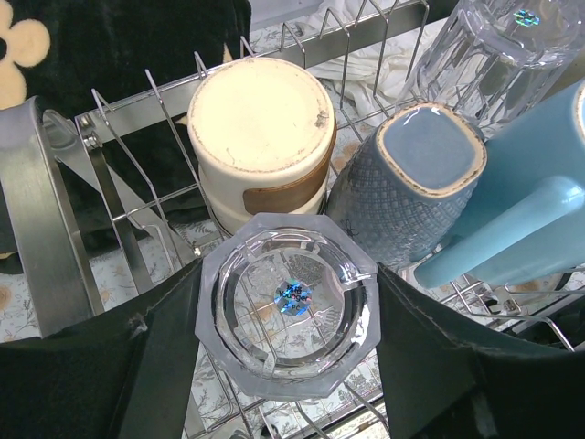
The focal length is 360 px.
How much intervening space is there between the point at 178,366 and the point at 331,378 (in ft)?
0.154

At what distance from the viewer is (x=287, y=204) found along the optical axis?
16.3 cm

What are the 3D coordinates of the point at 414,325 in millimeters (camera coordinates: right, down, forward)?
(29, 24, 86)

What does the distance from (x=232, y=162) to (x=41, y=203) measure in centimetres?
7.8

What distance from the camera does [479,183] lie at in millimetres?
174

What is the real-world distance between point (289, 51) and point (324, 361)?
0.195m

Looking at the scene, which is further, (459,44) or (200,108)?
(459,44)

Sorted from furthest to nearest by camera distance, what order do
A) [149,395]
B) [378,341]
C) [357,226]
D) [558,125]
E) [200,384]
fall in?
[200,384]
[357,226]
[558,125]
[378,341]
[149,395]

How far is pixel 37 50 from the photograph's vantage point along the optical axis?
361mm

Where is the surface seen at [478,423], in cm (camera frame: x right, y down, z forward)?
(3.2, 3.5, 6.1)

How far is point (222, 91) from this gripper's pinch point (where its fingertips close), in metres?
0.082

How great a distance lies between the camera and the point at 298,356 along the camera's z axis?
0.114m

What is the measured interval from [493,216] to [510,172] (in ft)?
0.069

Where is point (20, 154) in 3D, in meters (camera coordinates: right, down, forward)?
(-0.116, -0.030, 0.148)

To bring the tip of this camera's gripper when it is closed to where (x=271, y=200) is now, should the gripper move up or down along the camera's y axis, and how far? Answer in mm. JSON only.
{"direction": "up", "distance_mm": 29}

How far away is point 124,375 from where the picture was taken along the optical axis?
7.2 centimetres

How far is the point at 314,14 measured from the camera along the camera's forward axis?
0.704 m

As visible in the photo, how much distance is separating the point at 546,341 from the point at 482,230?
0.505m

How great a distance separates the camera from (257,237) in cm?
12.5

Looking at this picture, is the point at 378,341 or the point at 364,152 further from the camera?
the point at 364,152

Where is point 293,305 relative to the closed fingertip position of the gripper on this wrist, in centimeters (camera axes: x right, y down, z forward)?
(0.3, 0.8, -2.9)

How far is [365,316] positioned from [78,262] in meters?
0.108

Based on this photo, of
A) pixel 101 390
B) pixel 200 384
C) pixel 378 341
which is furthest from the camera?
pixel 200 384

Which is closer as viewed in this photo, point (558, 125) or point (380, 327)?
point (380, 327)

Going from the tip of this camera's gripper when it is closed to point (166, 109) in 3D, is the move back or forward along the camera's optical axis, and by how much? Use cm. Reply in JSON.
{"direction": "forward", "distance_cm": 7.6}

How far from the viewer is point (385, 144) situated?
0.477 feet

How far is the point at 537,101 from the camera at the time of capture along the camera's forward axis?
0.191 m
